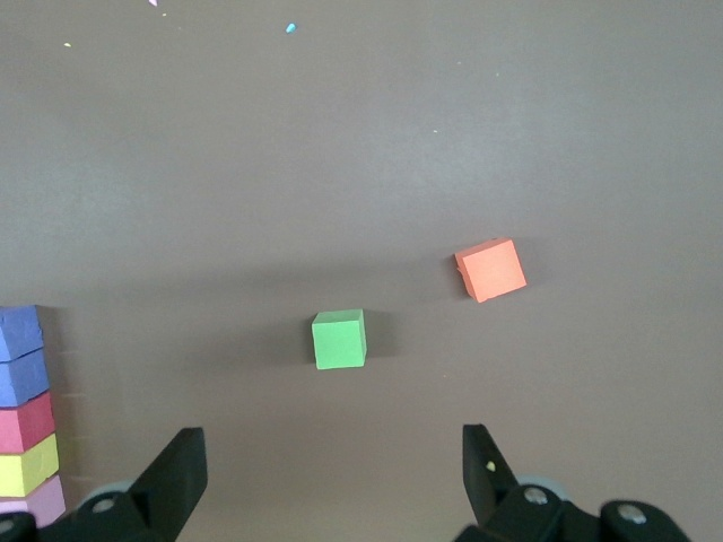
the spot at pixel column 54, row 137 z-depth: 575 mm.
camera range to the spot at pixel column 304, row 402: 616 mm.
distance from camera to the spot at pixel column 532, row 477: 616 mm.
